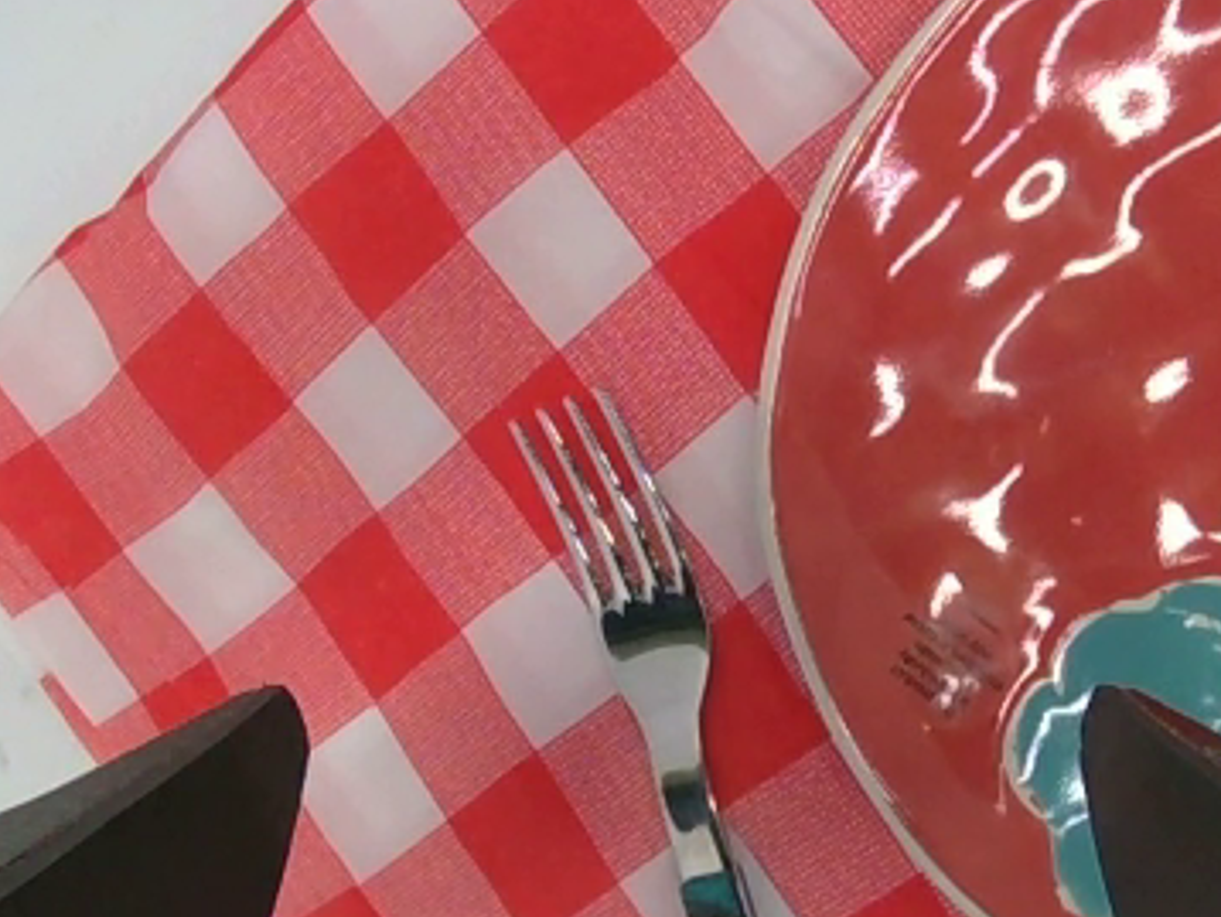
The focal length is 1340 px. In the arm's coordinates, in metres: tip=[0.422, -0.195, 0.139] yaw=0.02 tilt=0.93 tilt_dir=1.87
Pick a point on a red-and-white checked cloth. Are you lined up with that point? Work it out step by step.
Red-and-white checked cloth: at (499, 178)
Going straight down, the gripper lands at: (887, 656)
Error right in the picture: about -0.084 m
Error up in the picture: about 0.098 m
Picture right, in the arm's axes = (cos(yaw), sin(yaw)) = (cos(0.02), sin(0.02)) = (1.000, 0.020)
Picture up, in the arm's axes = (-sin(yaw), cos(yaw)) = (-0.020, 1.000)
Move = error right * picture right + error up * picture up = -0.084 * (1.000, 0.020) + 0.098 * (-0.020, 1.000) = (-0.086, 0.096) m
New position = tip + move = (0.422, -0.195) + (-0.086, 0.096) = (0.336, -0.099) m
Distance to move = sqrt((-0.086)^2 + 0.096^2) = 0.129 m
Lined up (within 0.02 m)? 0.129 >= 0.02, so no
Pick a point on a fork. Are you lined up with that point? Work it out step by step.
Fork: at (619, 530)
Going straight down, the gripper lands at: (887, 656)
Error right in the picture: about -0.060 m
Error up in the picture: about 0.023 m
Picture right, in the arm's axes = (cos(yaw), sin(yaw)) = (cos(0.02), sin(0.02)) = (1.000, 0.020)
Picture up, in the arm's axes = (-sin(yaw), cos(yaw)) = (-0.020, 1.000)
Move = error right * picture right + error up * picture up = -0.060 * (1.000, 0.020) + 0.023 * (-0.020, 1.000) = (-0.060, 0.022) m
New position = tip + move = (0.422, -0.195) + (-0.060, 0.022) = (0.362, -0.173) m
Distance to move = sqrt((-0.060)^2 + 0.022^2) = 0.064 m
Lined up (within 0.02 m)? 0.064 >= 0.02, so no
